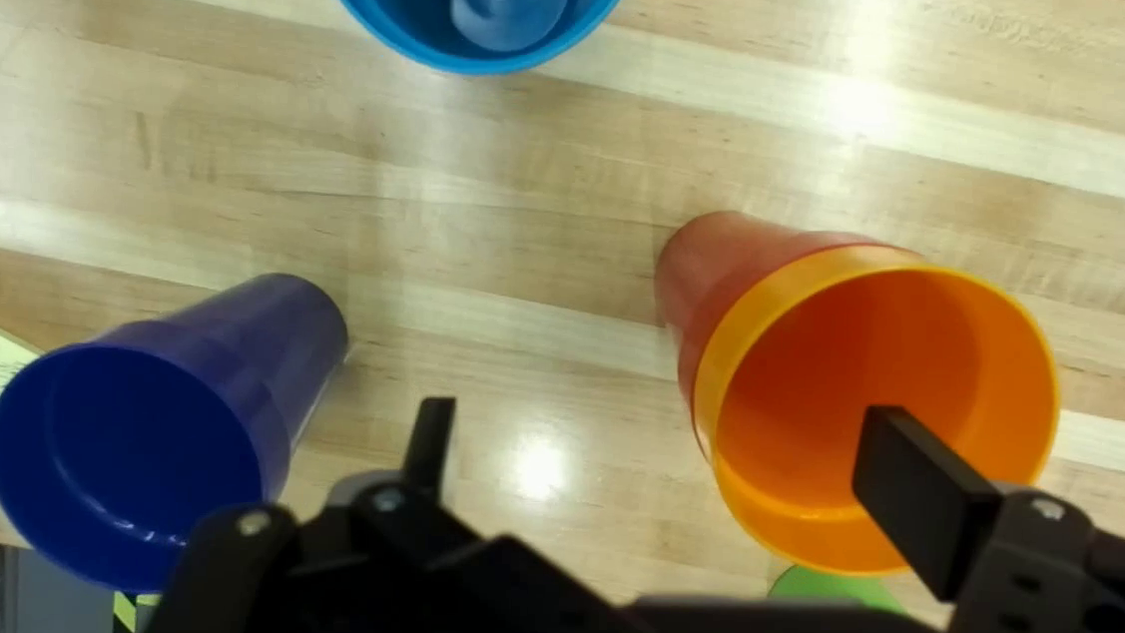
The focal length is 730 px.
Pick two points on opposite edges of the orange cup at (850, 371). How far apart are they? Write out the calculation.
True size ~ 9.3 cm
Edges: (815, 568), (875, 240)
Apparent size = sqrt((875 - 815)**2 + (568 - 240)**2) = 333 px
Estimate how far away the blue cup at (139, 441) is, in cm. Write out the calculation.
True size ~ 15.8 cm
Edges: (22, 532), (327, 297)
Apparent size = sqrt((327 - 22)**2 + (532 - 297)**2) = 385 px
Depth = focal length * true size / apparent size = 730 * 15.8 / 385 = 30.0 cm
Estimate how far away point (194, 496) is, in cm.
28.4
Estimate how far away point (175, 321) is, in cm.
25.0
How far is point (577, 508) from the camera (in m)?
0.402
